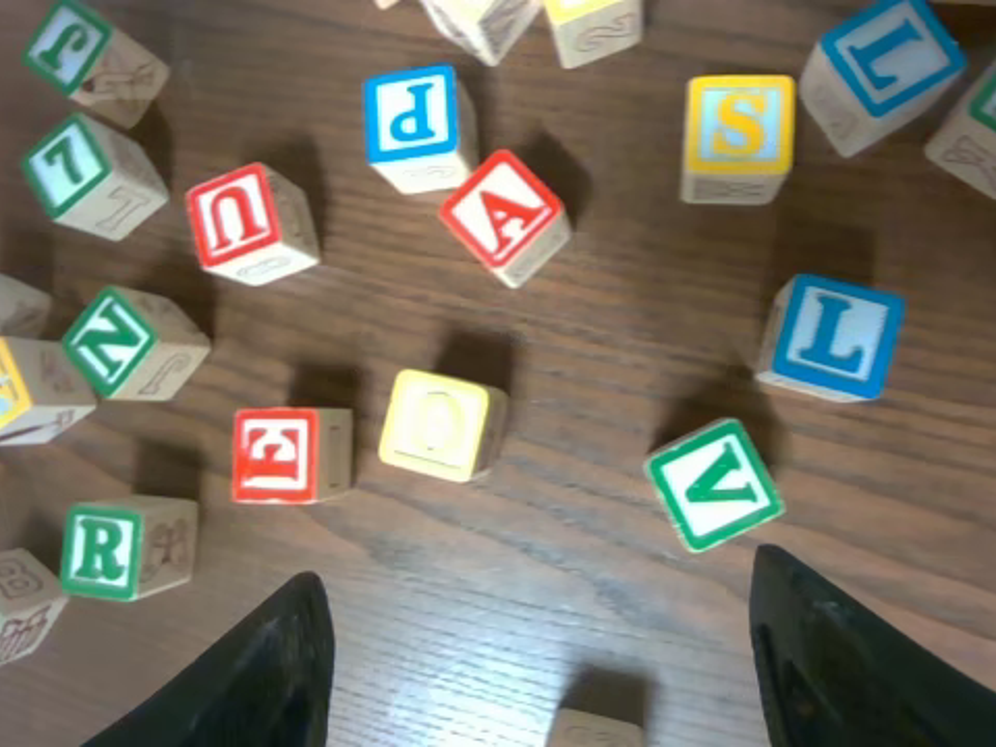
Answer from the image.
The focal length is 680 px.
From the camera's perspective, is 'to the right of the plain-looking yellow block seen at (447, 411)' a wrong description of where the red-lettered cube seen at (293, 438) is?
yes
To make the plain-looking yellow block seen at (447, 411)'s bounding box enclose the red-lettered cube seen at (293, 438) as well, do you extend it on the left or right side?
left
